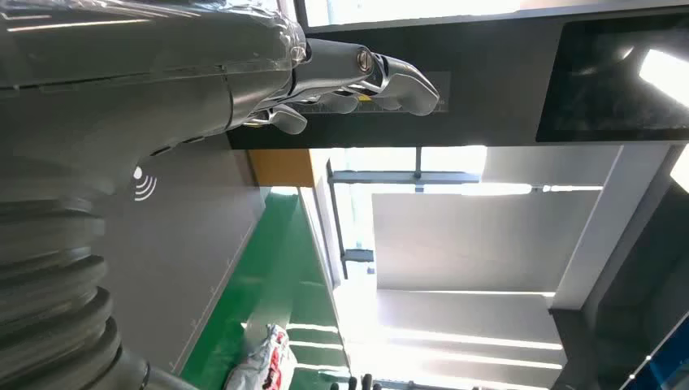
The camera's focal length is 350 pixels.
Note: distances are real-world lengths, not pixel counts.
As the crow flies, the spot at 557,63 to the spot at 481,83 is 8.2 centimeters.
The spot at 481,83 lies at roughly 40.7 centimeters from the camera.
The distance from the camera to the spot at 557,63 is 38.7 centimeters.
